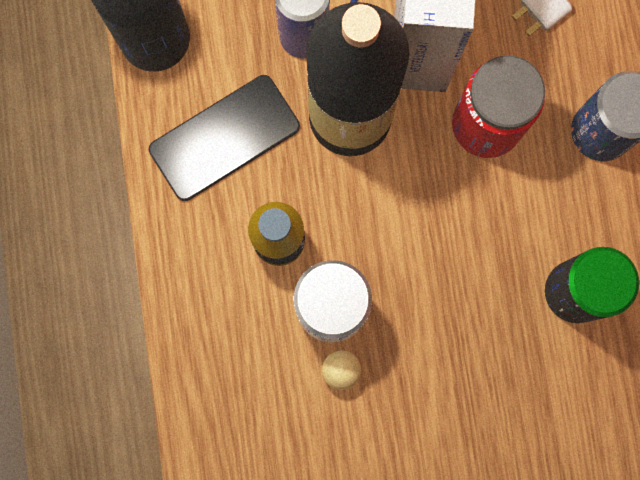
grip width for the bottle at (277, 233): 5 cm.
distance camera to the can at (592, 285): 105 cm.
the bottle at (277, 233) distance from lens: 106 cm.
